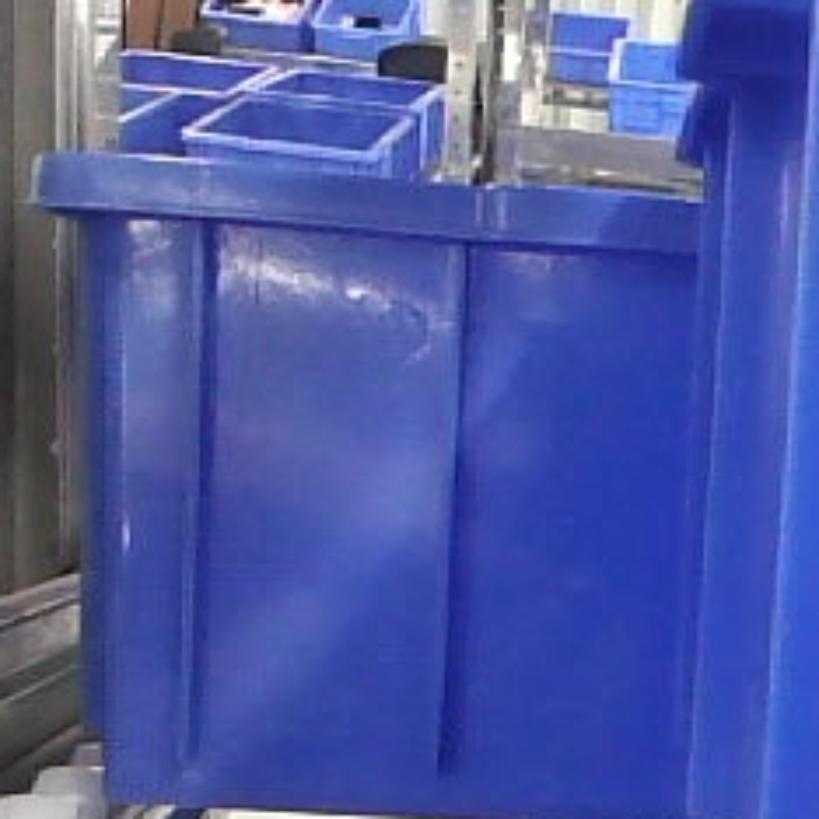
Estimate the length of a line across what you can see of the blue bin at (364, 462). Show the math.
Physical span ≈ 18.8 cm
Opposite edges: (351, 808), (376, 182)
Apparent span = √((376 - 351)² + (808 - 182)²) = 626 px
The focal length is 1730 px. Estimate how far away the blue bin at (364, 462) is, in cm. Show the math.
Distance = focal length · physical span / apparent span = 1730 · 18.8 / 626 = 52.0 cm
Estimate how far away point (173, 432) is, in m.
0.537
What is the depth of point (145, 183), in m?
0.526
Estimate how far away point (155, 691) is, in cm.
54.8
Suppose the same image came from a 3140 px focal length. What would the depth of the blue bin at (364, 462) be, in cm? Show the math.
Distance = focal length · physical span / apparent span = 3140 · 18.8 / 626 = 94.3 cm
